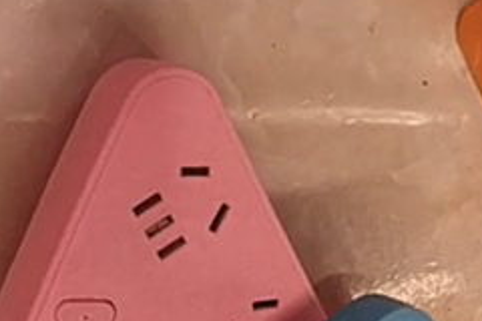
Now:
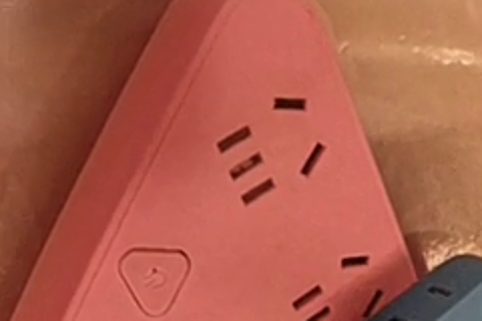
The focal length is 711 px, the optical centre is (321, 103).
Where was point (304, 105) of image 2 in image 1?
[208, 172]
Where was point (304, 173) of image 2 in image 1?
[212, 230]
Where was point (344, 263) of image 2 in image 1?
[255, 307]
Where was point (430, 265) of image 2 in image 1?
[345, 304]
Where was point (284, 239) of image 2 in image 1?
[198, 287]
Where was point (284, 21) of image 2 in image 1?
[185, 100]
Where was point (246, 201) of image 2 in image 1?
[161, 256]
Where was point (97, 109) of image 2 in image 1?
[38, 178]
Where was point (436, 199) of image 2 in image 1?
[351, 244]
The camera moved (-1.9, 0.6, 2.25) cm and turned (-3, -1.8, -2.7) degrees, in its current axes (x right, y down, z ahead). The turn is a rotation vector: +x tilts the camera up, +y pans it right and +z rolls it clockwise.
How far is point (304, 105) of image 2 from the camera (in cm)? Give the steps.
Match in image 1: (208, 172)
Lens distortion: small
With the camera's turn undone = (208, 172) rotated by (3, 1.8, 2.7) degrees = (229, 130)
Disparity in x = 229 - 304 = -75 px
Pixels from centre = 229 - 321 = -92 px
Depth = (focal length * move right - pixels from centre * move ahead) / disparity = (711 * (-1.9) - (-92) * 2.25) / (-75) = (-1350.9 - (-207)) / (-75) = -1143.9 / (-75) = 15.3 cm
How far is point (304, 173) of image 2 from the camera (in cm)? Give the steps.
Match in image 1: (212, 230)
Lens distortion: small
With the camera's turn undone = (212, 230) rotated by (3, 1.8, 2.7) degrees = (231, 187)
Disparity in x = 231 - 304 = -73 px
Pixels from centre = 231 - 321 = -90 px
Depth = (focal length * move right - pixels from centre * move ahead) / disparity = (711 * (-1.9) - (-90) * 2.25) / (-73) = (-1350.9 - (-202.5)) / (-73) = -1148.4 / (-73) = 15.7 cm
